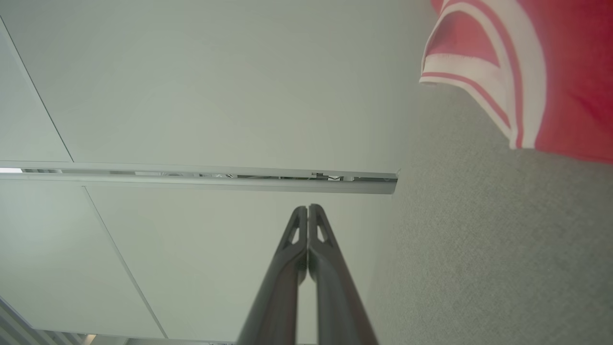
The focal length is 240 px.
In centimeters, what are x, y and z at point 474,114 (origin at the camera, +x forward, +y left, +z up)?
(19.9, -14.4, 4.9)

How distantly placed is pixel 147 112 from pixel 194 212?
1.046ft

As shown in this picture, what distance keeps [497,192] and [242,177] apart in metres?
0.60

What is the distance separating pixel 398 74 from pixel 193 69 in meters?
0.49

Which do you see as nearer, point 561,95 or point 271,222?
point 561,95

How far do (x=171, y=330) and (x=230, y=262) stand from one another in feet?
1.82

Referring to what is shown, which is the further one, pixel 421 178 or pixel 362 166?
pixel 362 166

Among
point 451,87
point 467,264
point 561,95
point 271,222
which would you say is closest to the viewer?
point 561,95

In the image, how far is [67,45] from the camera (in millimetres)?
534

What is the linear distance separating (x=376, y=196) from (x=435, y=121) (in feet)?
1.53

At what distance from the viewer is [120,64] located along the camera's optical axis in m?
0.56

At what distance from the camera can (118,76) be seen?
571 millimetres

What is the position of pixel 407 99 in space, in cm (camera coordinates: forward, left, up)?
(59.0, -25.6, 18.0)

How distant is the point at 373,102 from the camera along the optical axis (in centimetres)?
59.5

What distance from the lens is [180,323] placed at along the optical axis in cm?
101.7

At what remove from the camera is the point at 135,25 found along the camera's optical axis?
0.51 m

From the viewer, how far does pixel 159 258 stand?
83.0 cm

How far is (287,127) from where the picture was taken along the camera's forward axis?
2.074 ft

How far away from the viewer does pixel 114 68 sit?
1.841 ft

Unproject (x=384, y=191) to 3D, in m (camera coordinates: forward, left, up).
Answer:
(0.709, -0.236, -0.061)

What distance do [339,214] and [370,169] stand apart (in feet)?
0.57

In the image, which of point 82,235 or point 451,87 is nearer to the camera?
point 451,87

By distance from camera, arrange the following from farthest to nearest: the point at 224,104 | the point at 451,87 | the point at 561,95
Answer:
the point at 224,104, the point at 451,87, the point at 561,95
